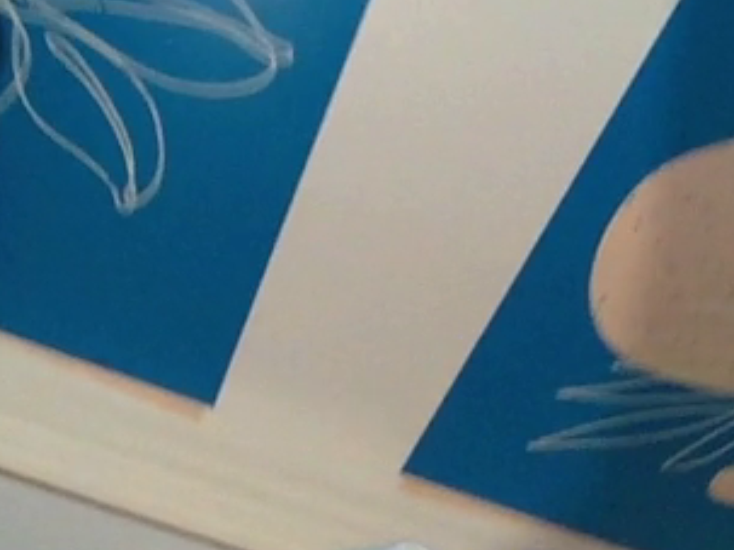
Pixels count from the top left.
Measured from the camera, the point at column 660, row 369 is 52.2cm away.
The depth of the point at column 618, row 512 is 59.4cm.
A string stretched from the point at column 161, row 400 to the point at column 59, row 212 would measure 13.9cm.
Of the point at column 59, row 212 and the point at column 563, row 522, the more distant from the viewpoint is the point at column 563, row 522.
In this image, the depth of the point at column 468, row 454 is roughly 58.0cm.
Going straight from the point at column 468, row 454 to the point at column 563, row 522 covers 8.3cm.
